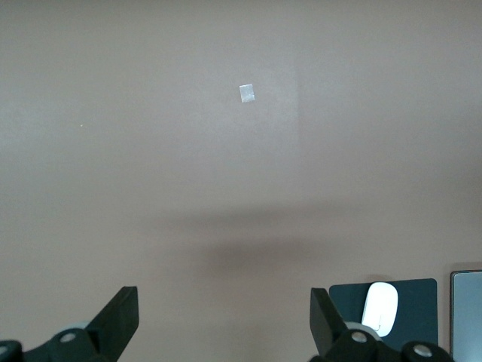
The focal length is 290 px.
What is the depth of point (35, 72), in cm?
54.9
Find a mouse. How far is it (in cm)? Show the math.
Pixel: (382, 296)
Endpoints: (364, 305), (396, 312)
Size in the image = √((396 - 364)² + (312 - 305)²) = 33 px
Actual size ≈ 6.0 cm
Distance = focal length × actual size / size in the image = 290 × 6.0 / 33 = 52.7 cm
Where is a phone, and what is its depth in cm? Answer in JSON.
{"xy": [465, 282], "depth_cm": 54.5}
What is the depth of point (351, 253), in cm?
56.0
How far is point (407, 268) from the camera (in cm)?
55.7
